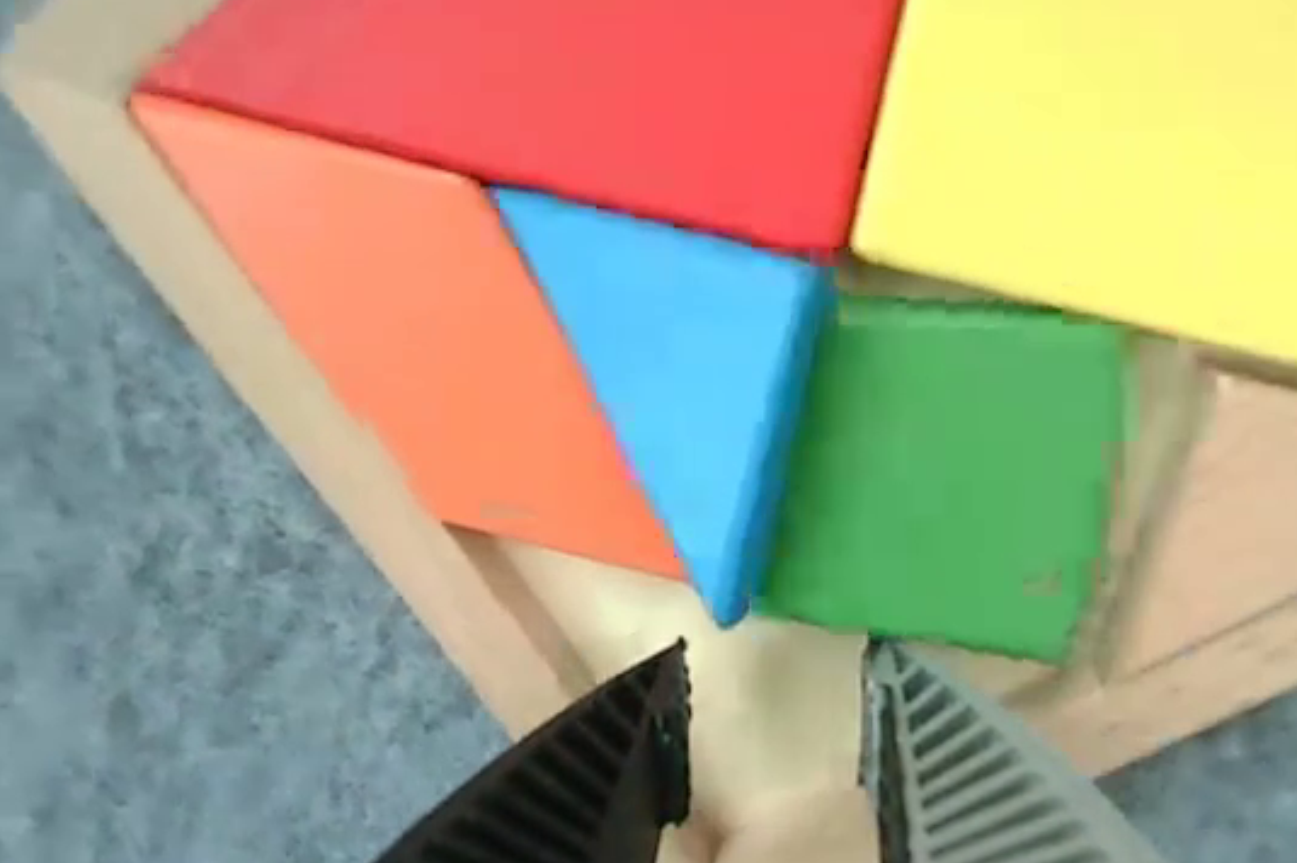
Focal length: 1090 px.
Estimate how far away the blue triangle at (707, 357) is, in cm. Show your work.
Real span ≈ 2.6 cm
Endpoints: (602, 412), (833, 293)
Apparent span = sqrt((833 - 602)^2 + (412 - 293)^2) = 260 px
Depth = focal length * real span / apparent span = 1090 * 2.6 / 260 = 10.9 cm
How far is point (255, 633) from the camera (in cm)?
13.7
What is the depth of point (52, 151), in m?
0.11
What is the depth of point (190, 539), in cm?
13.3
